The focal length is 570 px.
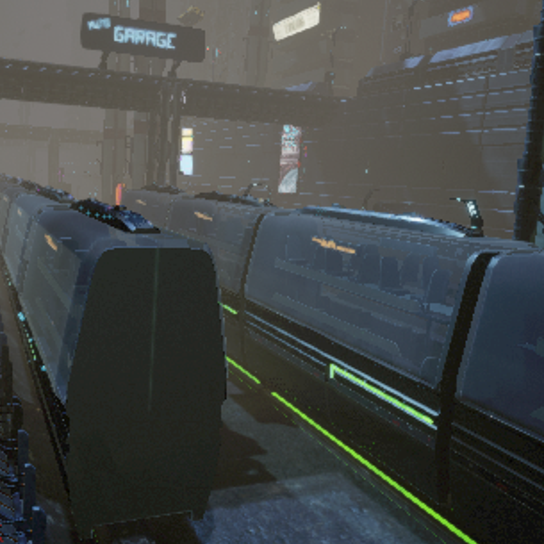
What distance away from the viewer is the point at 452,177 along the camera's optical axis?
34596mm

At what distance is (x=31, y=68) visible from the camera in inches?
1322

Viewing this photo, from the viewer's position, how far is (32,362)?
13332 mm

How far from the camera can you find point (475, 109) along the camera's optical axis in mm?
32859

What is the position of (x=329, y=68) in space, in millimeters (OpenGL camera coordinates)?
(5978, 22933, -65029)

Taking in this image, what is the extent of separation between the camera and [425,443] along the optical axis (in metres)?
11.8

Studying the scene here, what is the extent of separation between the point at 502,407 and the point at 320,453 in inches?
211

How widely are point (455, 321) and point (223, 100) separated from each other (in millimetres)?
31627

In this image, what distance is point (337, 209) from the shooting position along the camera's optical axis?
1579 cm

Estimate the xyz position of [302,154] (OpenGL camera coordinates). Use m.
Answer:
(2.20, 9.82, -47.81)

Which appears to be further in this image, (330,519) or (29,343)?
(29,343)

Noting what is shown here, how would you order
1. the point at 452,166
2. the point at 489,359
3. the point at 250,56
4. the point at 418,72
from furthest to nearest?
1. the point at 250,56
2. the point at 418,72
3. the point at 452,166
4. the point at 489,359

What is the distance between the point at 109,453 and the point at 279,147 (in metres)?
43.8

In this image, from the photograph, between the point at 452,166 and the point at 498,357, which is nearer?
the point at 498,357

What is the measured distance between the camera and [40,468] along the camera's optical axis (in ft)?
39.5

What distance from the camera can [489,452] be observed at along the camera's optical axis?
10536mm

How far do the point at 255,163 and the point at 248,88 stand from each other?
613 inches

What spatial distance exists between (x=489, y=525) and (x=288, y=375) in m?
6.49

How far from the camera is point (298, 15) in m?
67.4

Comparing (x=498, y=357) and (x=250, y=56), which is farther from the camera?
(x=250, y=56)

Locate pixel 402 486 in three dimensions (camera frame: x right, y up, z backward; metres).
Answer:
(2.79, -4.79, -13.92)

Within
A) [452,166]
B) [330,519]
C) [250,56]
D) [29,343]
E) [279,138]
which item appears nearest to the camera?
[330,519]

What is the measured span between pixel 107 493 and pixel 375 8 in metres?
68.2
